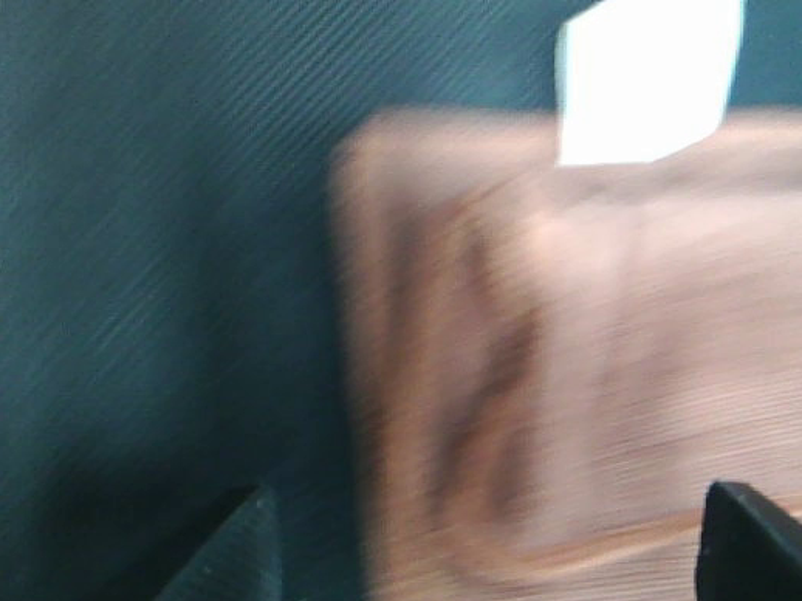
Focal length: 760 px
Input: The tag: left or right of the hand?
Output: Right
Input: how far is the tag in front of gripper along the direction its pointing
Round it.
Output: Approx. 6 centimeters
